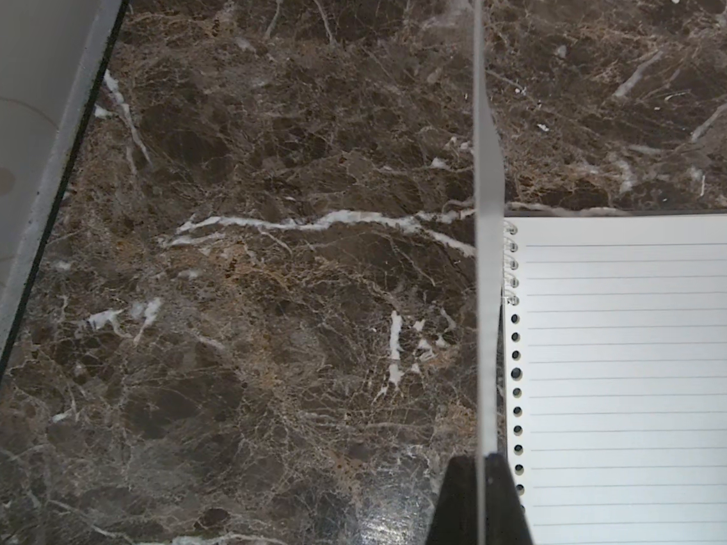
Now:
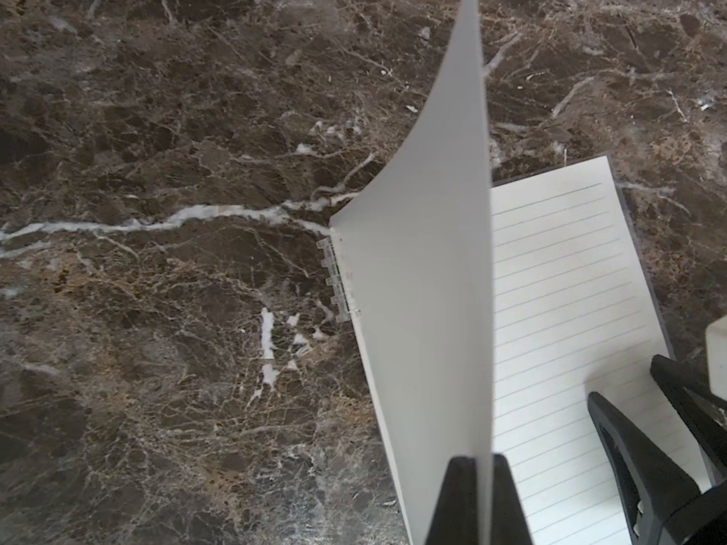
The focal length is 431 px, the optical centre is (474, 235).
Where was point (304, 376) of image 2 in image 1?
[426, 380]
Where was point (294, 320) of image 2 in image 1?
[419, 325]
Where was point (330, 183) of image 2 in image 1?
[460, 197]
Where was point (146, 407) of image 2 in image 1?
[290, 388]
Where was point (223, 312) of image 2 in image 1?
[359, 311]
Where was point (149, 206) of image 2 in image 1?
[303, 208]
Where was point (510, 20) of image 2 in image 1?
[650, 38]
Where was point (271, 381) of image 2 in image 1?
[395, 381]
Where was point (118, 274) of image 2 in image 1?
[275, 266]
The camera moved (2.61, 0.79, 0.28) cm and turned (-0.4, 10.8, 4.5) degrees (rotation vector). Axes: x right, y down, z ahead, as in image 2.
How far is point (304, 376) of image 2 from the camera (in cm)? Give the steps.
In image 1: (426, 380)
Lens distortion: small, but non-square pixels can throw off triangulation
Depth by eye ≈ 23.7 cm
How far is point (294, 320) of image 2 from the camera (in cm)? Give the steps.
In image 1: (419, 325)
Lens distortion: small
With the camera's turn undone = (419, 325) rotated by (0.4, -10.8, -4.5) degrees = (341, 333)
Disparity in x = 341 - 294 = 47 px
Pixels from centre = 341 - 474 = -133 px
Depth = (focal length * move right - pixels from centre * move ahead) / disparity = (431 * 2.61 - (-133) * 0.28) / 47 = (1124.91 - (-37.24)) / 47 = 1162.15 / 47 = 24.7 cm
